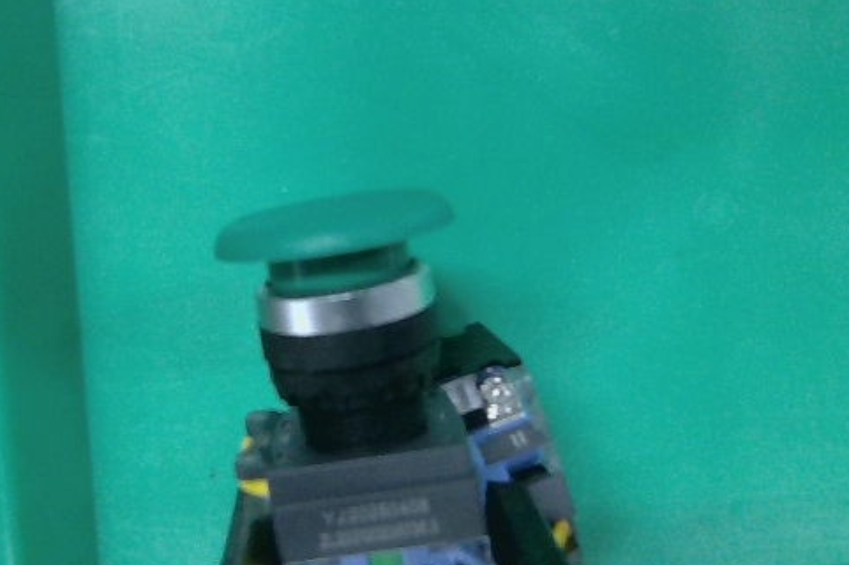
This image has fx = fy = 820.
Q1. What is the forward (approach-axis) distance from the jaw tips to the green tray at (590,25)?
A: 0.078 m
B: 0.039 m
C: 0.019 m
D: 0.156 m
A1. B: 0.039 m

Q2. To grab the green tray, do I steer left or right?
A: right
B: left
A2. A: right

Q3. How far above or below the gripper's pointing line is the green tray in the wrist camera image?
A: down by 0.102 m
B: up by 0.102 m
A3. B: up by 0.102 m

